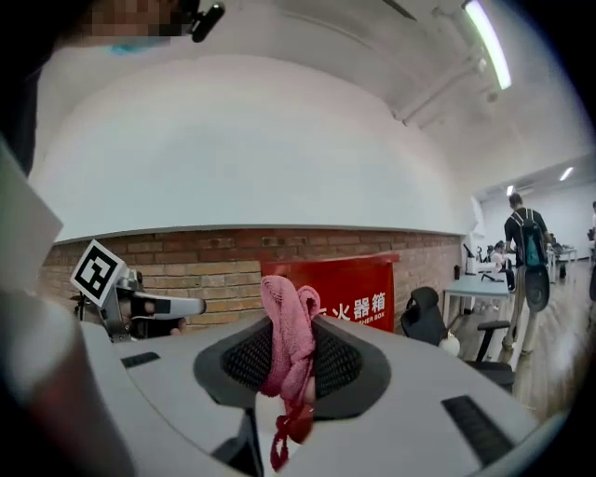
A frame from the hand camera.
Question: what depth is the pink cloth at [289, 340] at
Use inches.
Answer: 3.5

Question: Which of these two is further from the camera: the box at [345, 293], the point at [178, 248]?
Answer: point at [178, 248]

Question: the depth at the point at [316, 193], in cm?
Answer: 63.3

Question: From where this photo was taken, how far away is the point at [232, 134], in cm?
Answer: 53.6

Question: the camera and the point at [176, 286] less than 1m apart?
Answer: Yes.

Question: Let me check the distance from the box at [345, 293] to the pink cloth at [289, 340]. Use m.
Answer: 0.227

